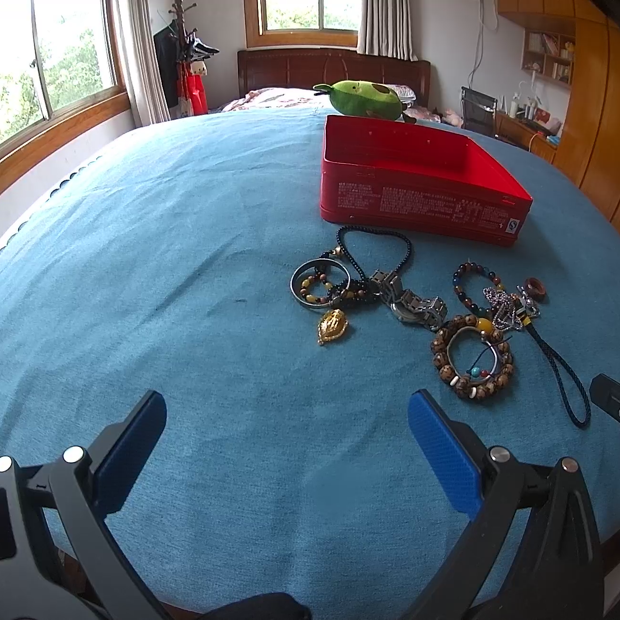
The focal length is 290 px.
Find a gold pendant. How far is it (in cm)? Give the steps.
Location: (332, 325)
Opposite edges: (317, 331), (346, 319)
Apparent size = √((346 - 317)² + (331 - 319)²) = 31 px
True size ≈ 2.3 cm
Depth = focal length · true size / apparent size = 290 · 2.3 / 31 = 21.5 cm
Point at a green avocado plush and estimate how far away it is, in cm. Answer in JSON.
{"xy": [351, 98], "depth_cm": 54.8}
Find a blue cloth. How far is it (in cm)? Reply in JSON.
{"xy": [287, 474], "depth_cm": 15.1}
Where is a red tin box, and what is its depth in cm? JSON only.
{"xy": [385, 173], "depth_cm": 24.5}
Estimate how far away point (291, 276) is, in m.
0.250
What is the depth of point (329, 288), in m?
0.239
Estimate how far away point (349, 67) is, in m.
1.933
